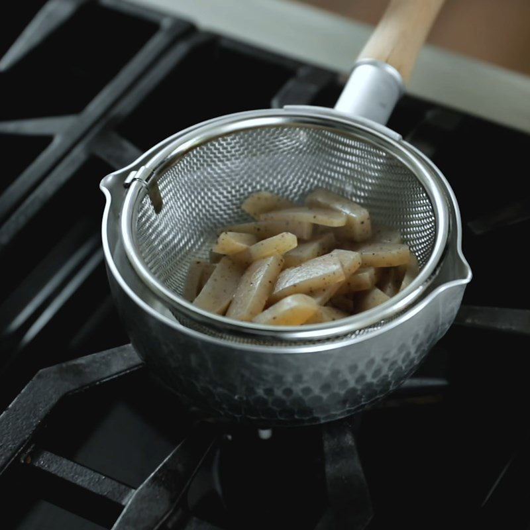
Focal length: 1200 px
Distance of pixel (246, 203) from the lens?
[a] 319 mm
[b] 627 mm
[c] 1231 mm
b
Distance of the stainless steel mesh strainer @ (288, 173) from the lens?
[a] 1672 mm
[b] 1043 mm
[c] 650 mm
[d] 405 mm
c
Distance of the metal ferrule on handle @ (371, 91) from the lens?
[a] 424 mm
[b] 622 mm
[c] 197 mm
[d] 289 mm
b
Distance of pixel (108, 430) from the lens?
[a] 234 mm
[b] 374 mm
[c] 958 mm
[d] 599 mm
d
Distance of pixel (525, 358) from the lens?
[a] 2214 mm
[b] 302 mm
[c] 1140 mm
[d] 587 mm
d
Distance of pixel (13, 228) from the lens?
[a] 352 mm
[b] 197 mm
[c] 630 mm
c
